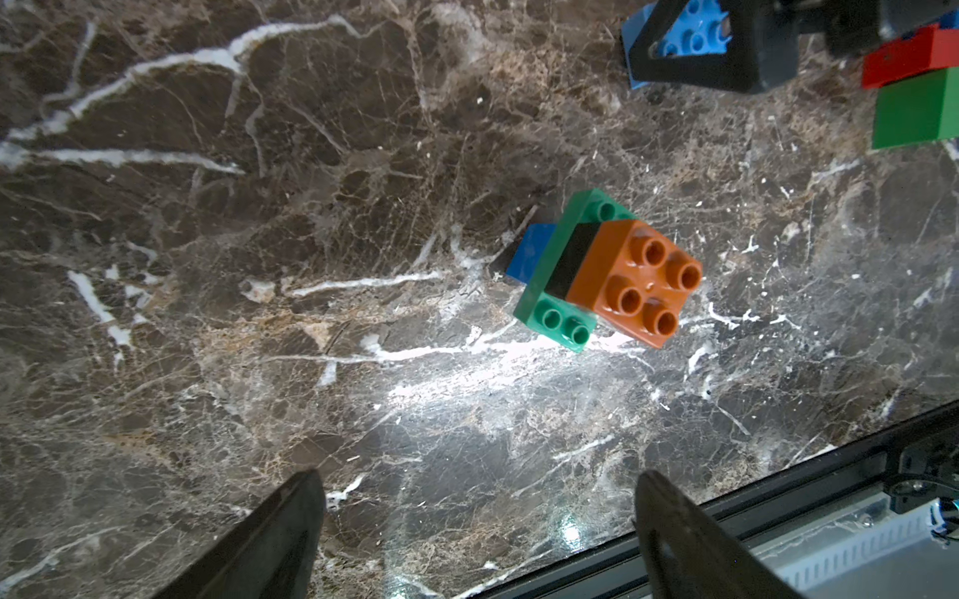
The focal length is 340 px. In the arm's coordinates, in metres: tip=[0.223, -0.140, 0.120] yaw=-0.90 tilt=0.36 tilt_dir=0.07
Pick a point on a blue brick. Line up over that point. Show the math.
Blue brick: at (537, 235)
Where the gripper would land: (436, 355)
Gap right in the image ≈ 0.056 m
Gap up in the image ≈ 0.067 m
Image right, in the arm's axes = (cos(yaw), sin(yaw)) = (cos(-0.90), sin(-0.90)) = (0.622, -0.783)
Image up, in the arm's axes = (-sin(yaw), cos(yaw)) = (0.783, 0.622)
Move = gap right * image right + gap up * image up = 0.056 * (0.622, -0.783) + 0.067 * (0.783, 0.622) = (0.087, -0.002) m
New position = tip + move = (0.223, -0.140) + (0.087, -0.002) = (0.310, -0.142) m
Distance to move = sqrt(0.087^2 + (-0.002)^2) = 0.087 m
Lined up before moving (within 0.02 m)? 0.087 >= 0.02, so no
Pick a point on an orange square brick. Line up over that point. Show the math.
Orange square brick: at (637, 277)
Where the gripper would land: (436, 355)
Gap right in the image ≈ 0.059 m
Gap up in the image ≈ 0.054 m
Image right, in the arm's axes = (cos(yaw), sin(yaw)) = (cos(-0.90), sin(-0.90)) = (0.622, -0.783)
Image up, in the arm's axes = (-sin(yaw), cos(yaw)) = (0.783, 0.622)
Move = gap right * image right + gap up * image up = 0.059 * (0.622, -0.783) + 0.054 * (0.783, 0.622) = (0.079, -0.013) m
New position = tip + move = (0.223, -0.140) + (0.079, -0.013) = (0.302, -0.153) m
Distance to move = sqrt(0.079^2 + (-0.013)^2) = 0.080 m
Lined up before moving (within 0.02 m)? 0.080 >= 0.02, so no
